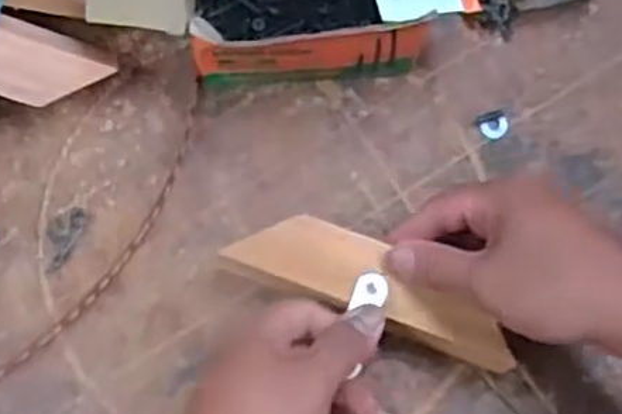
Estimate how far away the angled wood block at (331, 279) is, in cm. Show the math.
Edges: (220, 249), (515, 363)
Real size ~ 16.2 cm
Size in pixels = sqrt((515 - 220)**2 + (363 - 249)**2) = 316 px
Focal length ~ 920 px
Distance = focal length * real size / size in pixels = 920 * 16.2 / 316 = 47.2 cm
